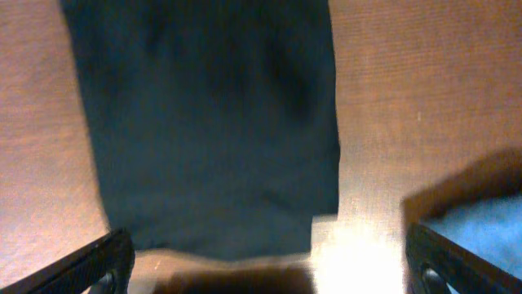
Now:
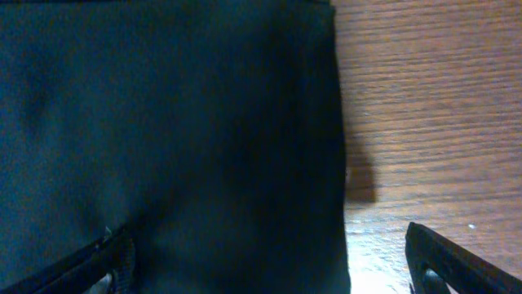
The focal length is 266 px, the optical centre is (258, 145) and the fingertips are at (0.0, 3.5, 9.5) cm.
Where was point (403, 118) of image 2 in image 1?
[373, 47]
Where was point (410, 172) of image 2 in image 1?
[378, 83]
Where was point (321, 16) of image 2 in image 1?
out of view
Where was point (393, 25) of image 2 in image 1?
out of view
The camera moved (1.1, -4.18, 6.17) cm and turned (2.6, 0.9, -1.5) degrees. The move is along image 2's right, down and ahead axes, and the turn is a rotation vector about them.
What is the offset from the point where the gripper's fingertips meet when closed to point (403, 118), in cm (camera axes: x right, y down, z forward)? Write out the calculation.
In image 1: (373, 47)
Lens distortion: small
With the camera's turn undone = (373, 47) rotated by (-2.6, -0.9, 1.5) degrees = (369, 64)
Shift in y = 64 - 118 = -54 px
Pixels from centre = 64 - 145 = -81 px
Depth = (focal length × move down - pixels from centre × move ahead) / shift = (266 × (-4.18) - (-81) × 6.17) / (-54) = (-1111.88 - (-499.77)) / (-54) = -612.11 / (-54) = 11.3 cm
Right of the camera = (x - centre x) × depth / focal length = (403 - 258) × 11.3 / 266 = 6.2 cm
Down from the camera = (y - centre y) × depth / focal length = (118 - 145) × 11.3 / 266 = -1.1 cm
From the fingertips = (right, down, depth) - fingertips = (6.2, -1.1, 11.3) - (0.0, 3.5, 9.5) = (6.2, -4.6, 1.8) cm
Between the fingers? no
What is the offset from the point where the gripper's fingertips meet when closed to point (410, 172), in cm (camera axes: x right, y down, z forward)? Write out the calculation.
In image 1: (378, 83)
Lens distortion: small
With the camera's turn undone = (378, 83) rotated by (-2.6, -0.9, 1.5) degrees = (373, 99)
Shift in y = 99 - 172 = -73 px
Pixels from centre = 99 - 145 = -46 px
Depth = (focal length × move down - pixels from centre × move ahead) / shift = (266 × (-4.18) - (-46) × 6.17) / (-73) = (-1111.88 - (-283.82)) / (-73) = -828.06 / (-73) = 11.3 cm
Right of the camera = (x - centre x) × depth / focal length = (410 - 258) × 11.3 / 266 = 6.5 cm
Down from the camera = (y - centre y) × depth / focal length = (172 - 145) × 11.3 / 266 = 1.1 cm
From the fingertips = (right, down, depth) - fingertips = (6.5, 1.1, 11.3) - (0.0, 3.5, 9.5) = (6.5, -2.4, 1.8) cm
Between the fingers? no
